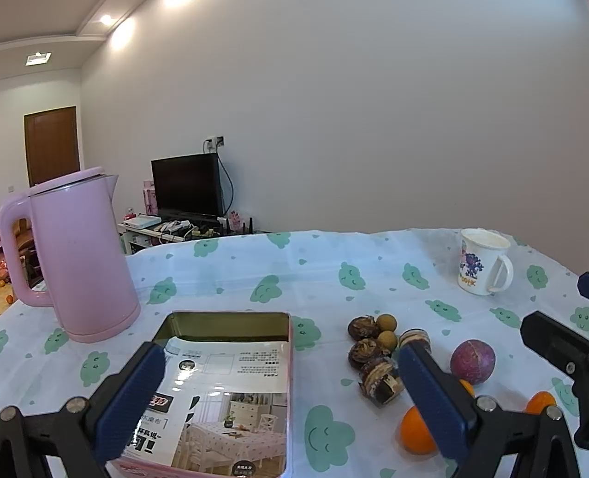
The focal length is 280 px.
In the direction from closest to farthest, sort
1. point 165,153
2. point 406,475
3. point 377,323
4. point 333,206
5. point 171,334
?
point 406,475 → point 171,334 → point 377,323 → point 333,206 → point 165,153

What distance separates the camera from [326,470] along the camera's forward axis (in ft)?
0.537

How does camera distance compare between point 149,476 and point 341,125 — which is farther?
point 341,125

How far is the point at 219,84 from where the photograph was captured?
5.585 ft

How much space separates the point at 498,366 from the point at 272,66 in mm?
1757

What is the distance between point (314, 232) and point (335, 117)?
3.637 feet

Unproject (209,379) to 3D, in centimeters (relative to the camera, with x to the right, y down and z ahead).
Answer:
(-8.9, 14.6, 26.0)

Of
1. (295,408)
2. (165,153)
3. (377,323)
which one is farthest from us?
(165,153)

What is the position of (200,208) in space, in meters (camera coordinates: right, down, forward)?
(-0.660, -0.223, 1.918)

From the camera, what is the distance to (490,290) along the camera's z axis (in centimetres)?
39.6

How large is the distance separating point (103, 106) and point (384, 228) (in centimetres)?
339.1

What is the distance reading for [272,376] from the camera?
10.52 inches

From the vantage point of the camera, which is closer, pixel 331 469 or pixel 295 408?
pixel 331 469

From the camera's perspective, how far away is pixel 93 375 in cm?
23.9

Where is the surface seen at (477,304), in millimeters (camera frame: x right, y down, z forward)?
(302, 99, 382)

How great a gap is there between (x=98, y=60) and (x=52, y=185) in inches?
152.97

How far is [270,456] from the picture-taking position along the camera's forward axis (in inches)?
6.93

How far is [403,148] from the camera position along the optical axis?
1279mm

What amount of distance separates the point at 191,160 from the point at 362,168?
1155 millimetres

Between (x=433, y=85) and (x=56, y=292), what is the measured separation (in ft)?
5.027

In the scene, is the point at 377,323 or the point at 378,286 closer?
the point at 377,323

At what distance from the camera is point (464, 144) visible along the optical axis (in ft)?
3.658

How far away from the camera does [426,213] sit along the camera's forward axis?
4.287 ft
